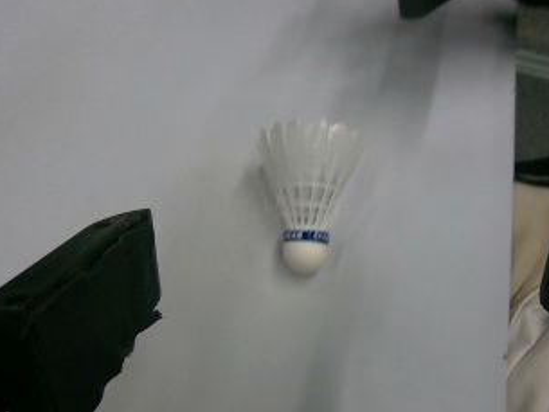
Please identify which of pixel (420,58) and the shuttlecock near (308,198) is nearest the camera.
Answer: the shuttlecock near (308,198)
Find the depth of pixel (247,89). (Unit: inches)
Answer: 11.7 inches
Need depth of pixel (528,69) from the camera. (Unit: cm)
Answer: 108.8 centimetres
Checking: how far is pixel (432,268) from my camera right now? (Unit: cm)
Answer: 22.4 centimetres
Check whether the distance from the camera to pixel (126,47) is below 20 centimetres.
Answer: no
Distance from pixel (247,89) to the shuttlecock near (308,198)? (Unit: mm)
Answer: 123 millimetres
